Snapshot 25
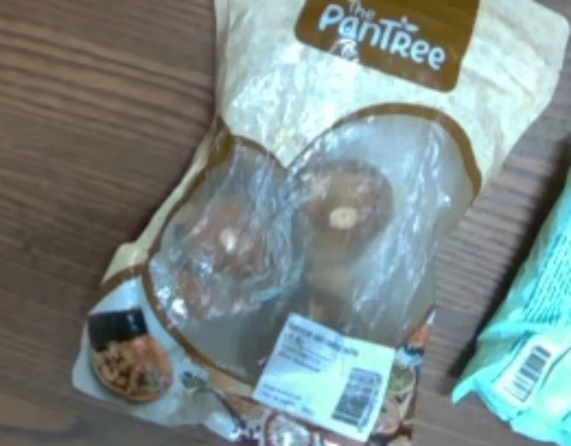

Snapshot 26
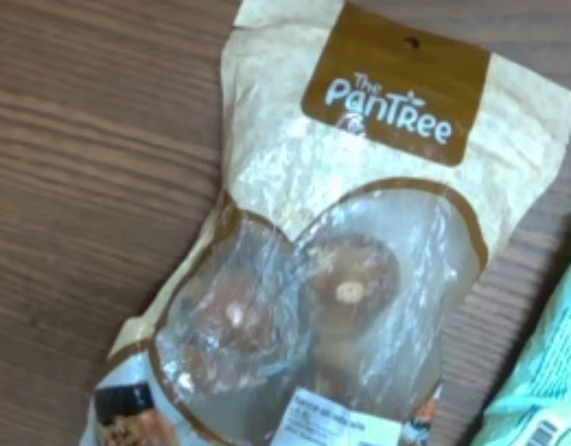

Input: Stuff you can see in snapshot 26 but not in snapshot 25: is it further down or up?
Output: Up.
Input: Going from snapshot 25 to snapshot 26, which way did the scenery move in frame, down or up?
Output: Down.
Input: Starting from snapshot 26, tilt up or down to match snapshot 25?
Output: Down.
